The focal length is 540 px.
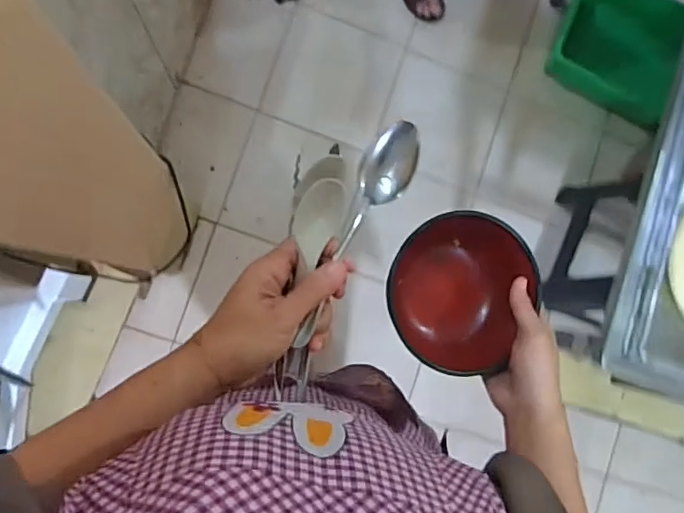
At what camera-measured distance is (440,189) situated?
1454 mm

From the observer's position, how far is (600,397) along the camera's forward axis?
1.489 m

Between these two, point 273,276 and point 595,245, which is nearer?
point 273,276

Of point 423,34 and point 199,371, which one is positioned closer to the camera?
point 199,371

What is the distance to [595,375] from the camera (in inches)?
58.62

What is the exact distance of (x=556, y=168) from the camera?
1.525 m

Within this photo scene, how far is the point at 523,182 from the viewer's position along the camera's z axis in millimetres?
1538

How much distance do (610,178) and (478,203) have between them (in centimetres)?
41.2

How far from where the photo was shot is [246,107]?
54.92 inches

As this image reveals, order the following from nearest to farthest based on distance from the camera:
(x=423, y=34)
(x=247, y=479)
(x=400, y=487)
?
1. (x=247, y=479)
2. (x=400, y=487)
3. (x=423, y=34)

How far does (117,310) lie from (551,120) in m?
1.241

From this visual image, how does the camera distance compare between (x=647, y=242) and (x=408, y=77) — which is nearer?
(x=647, y=242)

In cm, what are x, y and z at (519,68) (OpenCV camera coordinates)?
(50.1, -52.5, 151.8)

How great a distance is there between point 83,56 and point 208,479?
779 millimetres

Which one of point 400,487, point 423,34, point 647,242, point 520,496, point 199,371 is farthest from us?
point 423,34

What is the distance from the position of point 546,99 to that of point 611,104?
0.173 metres

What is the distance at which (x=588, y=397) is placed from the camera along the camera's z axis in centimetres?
151.1

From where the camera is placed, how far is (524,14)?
152.7cm

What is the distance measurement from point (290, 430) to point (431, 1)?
143.2 centimetres

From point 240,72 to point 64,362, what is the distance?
0.798 metres

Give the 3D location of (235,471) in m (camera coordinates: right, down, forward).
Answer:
(-0.044, 0.089, 0.222)

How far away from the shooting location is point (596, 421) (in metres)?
1.464

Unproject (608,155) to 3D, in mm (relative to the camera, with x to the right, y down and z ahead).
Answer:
(760, -285, 1515)
